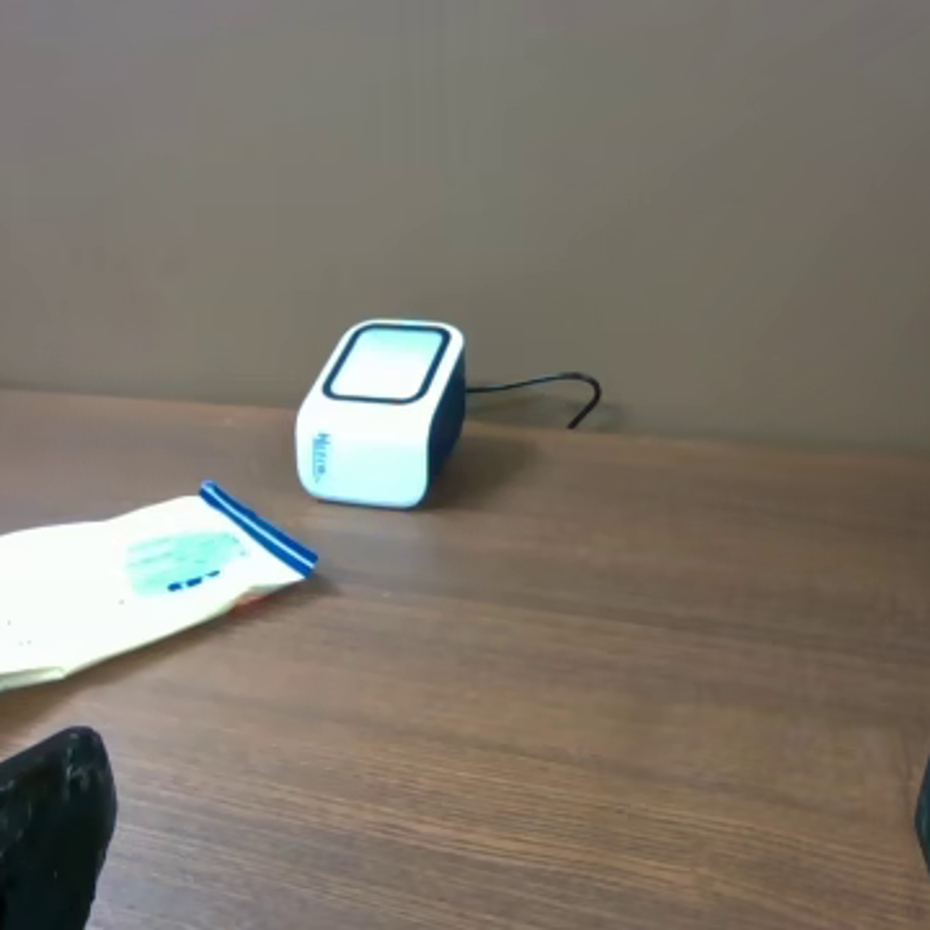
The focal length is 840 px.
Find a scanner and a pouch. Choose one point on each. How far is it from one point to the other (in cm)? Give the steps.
Scanner: at (386, 412), depth ≈ 51.7 cm
Pouch: at (37, 608), depth ≈ 39.2 cm
Difference across the image ≈ 17.6 cm
Depth difference = 51.7 - 39.2 = 12.5 cm
Total distance = √(difference across the image² + depth difference²) = √(17.6² + 12.5²) = 21.6 cm
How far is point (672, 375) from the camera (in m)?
0.61
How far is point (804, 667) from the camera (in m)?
0.39
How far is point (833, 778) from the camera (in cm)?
32.5
